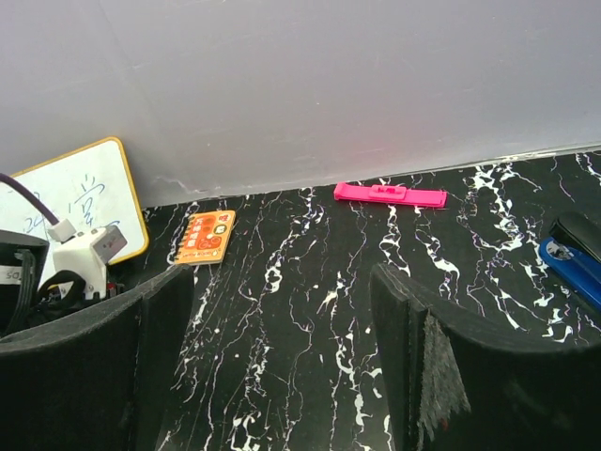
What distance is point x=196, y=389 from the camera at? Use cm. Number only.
41.6
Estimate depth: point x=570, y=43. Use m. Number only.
0.428
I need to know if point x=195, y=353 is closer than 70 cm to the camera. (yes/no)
Yes.
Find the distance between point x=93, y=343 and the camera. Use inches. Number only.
2.8
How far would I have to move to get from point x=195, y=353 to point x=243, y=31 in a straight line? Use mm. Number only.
410
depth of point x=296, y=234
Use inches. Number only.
21.3
